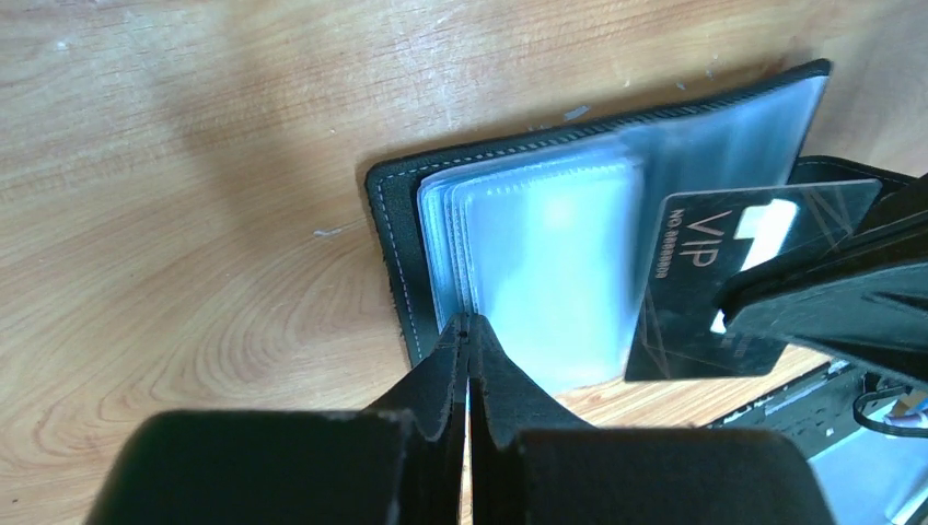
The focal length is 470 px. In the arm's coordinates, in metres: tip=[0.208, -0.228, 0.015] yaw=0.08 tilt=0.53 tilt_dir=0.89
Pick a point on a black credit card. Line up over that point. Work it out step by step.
Black credit card: at (726, 230)
Where the gripper would land: (457, 305)
Error right in the image: about 0.066 m
Error up in the image: about 0.034 m
Image right, in the arm's axes = (cos(yaw), sin(yaw)) = (cos(0.08), sin(0.08)) = (0.997, 0.080)
Image up, in the arm's axes = (-sin(yaw), cos(yaw)) = (-0.080, 0.997)
Move = error right * image right + error up * image up = 0.066 * (0.997, 0.080) + 0.034 * (-0.080, 0.997) = (0.063, 0.039) m
Goal = tip + move = (0.208, -0.228) + (0.063, 0.039) = (0.271, -0.189) m
Length of the move = sqrt(0.063^2 + 0.039^2) = 0.074 m
Lined up before moving (within 0.02 m)? 0.074 >= 0.02, so no
